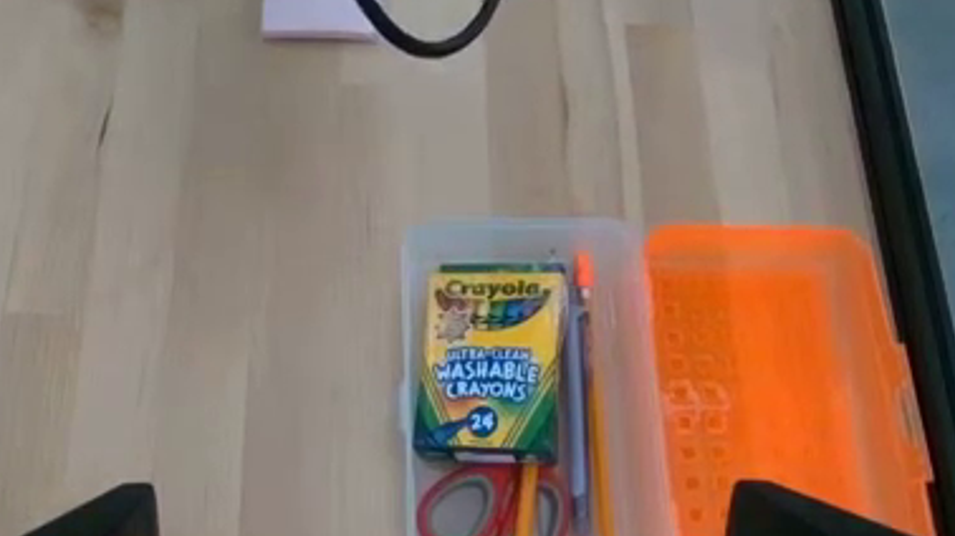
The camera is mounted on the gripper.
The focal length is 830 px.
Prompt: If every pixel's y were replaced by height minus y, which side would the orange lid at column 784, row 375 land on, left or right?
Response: Right

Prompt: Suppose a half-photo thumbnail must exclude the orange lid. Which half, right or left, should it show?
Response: Left

